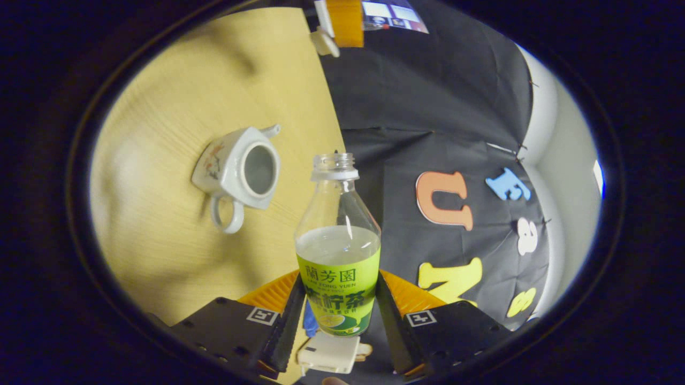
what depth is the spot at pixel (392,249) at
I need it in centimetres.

60.6 centimetres.

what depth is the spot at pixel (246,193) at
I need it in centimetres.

13.4 centimetres.

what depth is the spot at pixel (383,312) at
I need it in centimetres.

8.9 centimetres.

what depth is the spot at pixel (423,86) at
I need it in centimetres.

70.4 centimetres.

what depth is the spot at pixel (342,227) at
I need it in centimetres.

9.8 centimetres.

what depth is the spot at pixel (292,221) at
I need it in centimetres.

34.5 centimetres.

